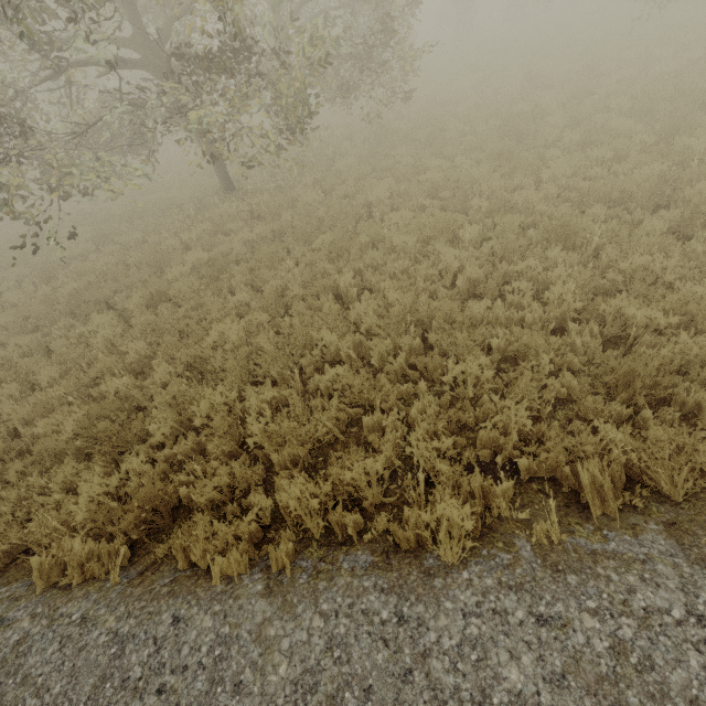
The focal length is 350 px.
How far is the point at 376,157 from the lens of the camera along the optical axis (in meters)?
11.3

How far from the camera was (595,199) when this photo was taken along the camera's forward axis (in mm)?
6746

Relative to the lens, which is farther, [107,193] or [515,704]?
[107,193]

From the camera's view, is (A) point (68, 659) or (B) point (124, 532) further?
(B) point (124, 532)

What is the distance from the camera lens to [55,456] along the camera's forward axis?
5.71 m

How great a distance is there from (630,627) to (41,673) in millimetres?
4705

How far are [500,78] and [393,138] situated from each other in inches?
274

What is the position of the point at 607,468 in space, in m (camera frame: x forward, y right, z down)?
(3.28, 2.36, 1.07)

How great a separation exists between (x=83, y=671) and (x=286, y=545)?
188 centimetres

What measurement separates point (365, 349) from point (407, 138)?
1024cm

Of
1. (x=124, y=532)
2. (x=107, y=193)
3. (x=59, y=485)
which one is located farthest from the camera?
(x=107, y=193)

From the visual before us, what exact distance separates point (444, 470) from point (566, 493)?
1256 millimetres

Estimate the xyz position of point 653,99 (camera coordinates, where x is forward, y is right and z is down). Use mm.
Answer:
(9555, 8136, -6853)

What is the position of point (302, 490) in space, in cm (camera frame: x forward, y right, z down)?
(364, -52, 142)

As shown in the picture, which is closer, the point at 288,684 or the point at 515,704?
the point at 515,704

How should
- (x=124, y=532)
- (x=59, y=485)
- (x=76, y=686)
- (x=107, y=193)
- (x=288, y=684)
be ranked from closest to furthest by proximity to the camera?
(x=288, y=684) → (x=76, y=686) → (x=124, y=532) → (x=59, y=485) → (x=107, y=193)

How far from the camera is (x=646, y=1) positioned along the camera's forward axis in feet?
46.8

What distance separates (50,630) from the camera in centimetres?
331

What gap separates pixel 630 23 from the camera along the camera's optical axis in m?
16.3

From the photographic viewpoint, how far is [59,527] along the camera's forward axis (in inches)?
169

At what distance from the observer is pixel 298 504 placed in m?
3.55

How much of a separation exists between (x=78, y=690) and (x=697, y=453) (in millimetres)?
5741

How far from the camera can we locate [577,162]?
772 centimetres
